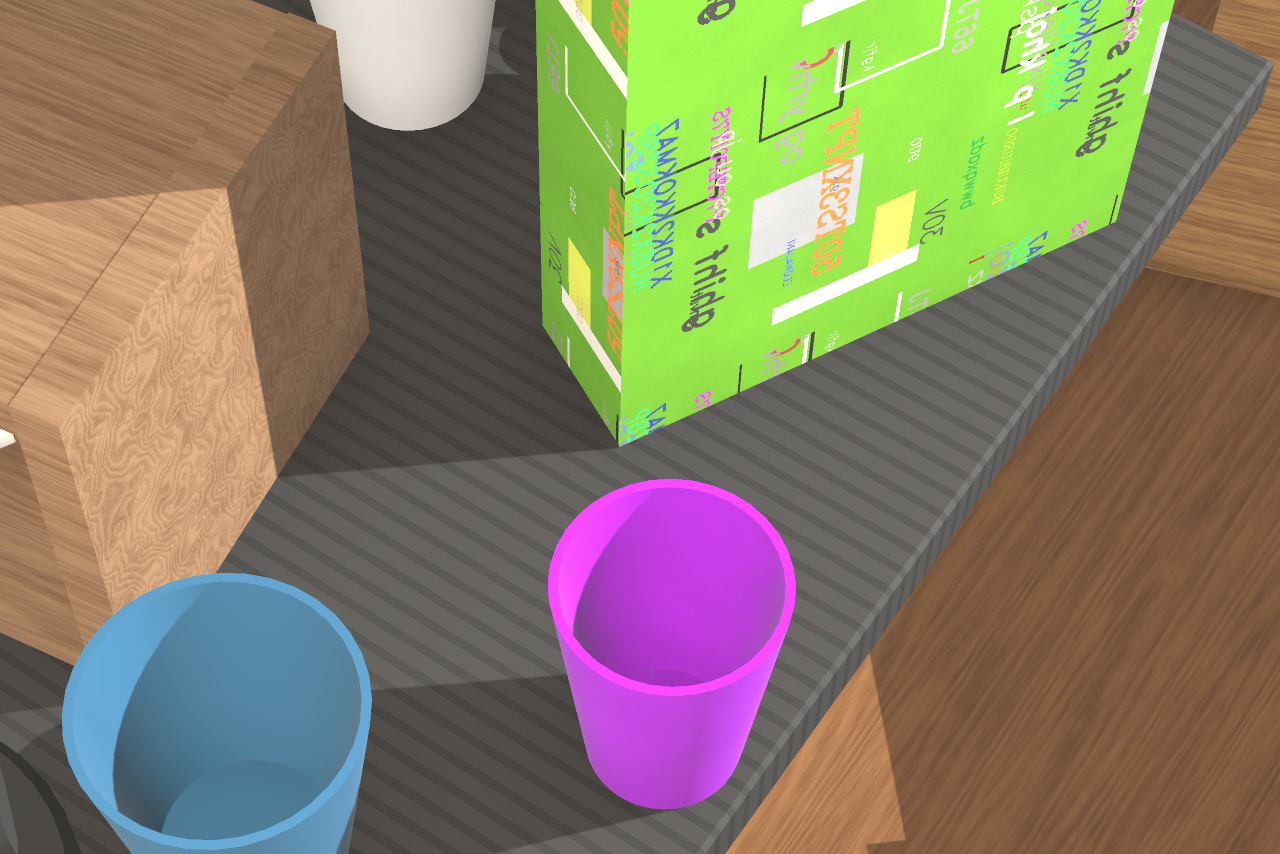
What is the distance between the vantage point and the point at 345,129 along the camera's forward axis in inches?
36.07

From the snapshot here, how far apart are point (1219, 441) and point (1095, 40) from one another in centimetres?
108.3

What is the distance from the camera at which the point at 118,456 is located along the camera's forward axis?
845mm

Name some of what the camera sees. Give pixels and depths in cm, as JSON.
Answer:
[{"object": "cup", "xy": [670, 624], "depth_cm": 92.0}]

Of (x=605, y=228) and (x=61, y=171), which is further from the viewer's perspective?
(x=605, y=228)

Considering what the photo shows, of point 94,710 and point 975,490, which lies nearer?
point 94,710

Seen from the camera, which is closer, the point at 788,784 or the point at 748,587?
the point at 748,587

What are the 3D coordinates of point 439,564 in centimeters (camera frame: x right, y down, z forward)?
(-6.8, 4.7, 96.6)

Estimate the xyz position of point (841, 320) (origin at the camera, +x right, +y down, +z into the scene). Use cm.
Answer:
(7.1, -3.7, 100.0)

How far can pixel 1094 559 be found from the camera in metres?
1.93

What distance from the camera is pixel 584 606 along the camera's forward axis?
0.89 metres

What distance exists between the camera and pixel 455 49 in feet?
3.37

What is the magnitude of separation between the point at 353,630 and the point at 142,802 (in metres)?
0.10

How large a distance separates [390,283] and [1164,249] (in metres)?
1.11

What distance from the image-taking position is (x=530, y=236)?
1.04 metres

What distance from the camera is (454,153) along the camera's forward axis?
3.476 ft

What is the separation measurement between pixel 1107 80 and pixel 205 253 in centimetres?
31.6

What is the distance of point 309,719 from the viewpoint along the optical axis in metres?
0.89
